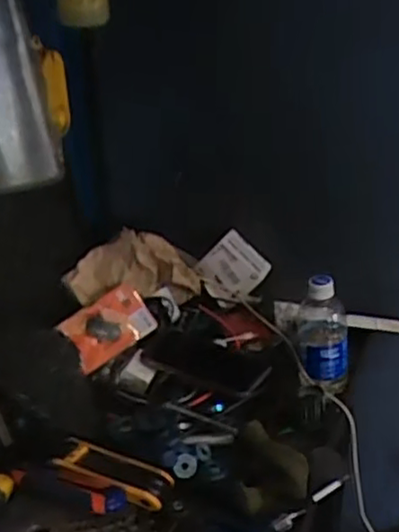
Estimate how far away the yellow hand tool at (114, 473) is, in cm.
67.6
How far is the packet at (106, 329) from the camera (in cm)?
86.8
